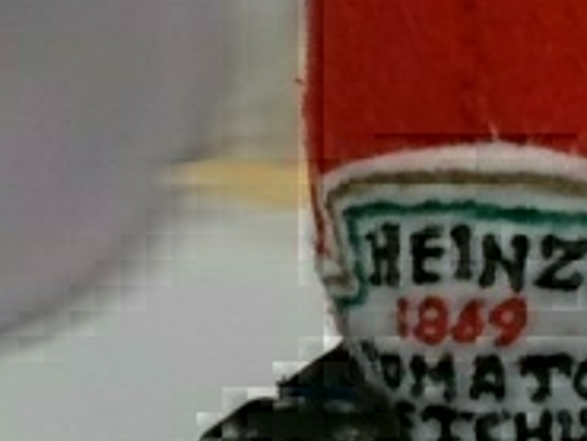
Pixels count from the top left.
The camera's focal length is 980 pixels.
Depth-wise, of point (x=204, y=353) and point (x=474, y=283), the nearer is point (x=474, y=283).
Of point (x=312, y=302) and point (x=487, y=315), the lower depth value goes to point (x=487, y=315).
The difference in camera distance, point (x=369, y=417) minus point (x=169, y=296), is -26 centimetres.
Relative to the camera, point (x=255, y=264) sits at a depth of 38 centimetres.
